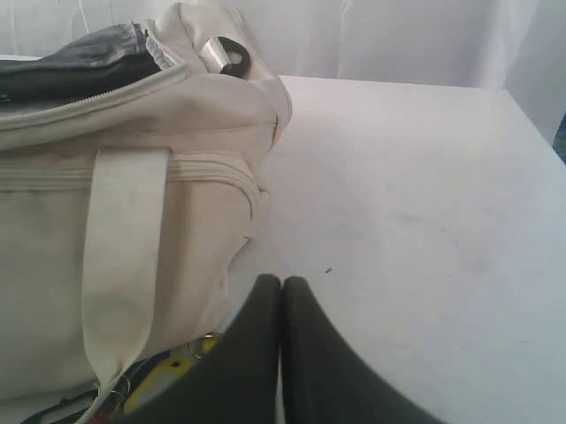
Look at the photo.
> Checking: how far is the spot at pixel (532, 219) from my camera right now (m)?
0.417
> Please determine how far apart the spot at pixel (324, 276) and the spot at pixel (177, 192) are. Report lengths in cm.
15.5
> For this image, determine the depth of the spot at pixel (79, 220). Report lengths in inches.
9.7
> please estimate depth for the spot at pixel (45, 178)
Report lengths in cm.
24.3
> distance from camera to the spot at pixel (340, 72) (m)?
0.777
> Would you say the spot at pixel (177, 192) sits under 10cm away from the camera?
No.
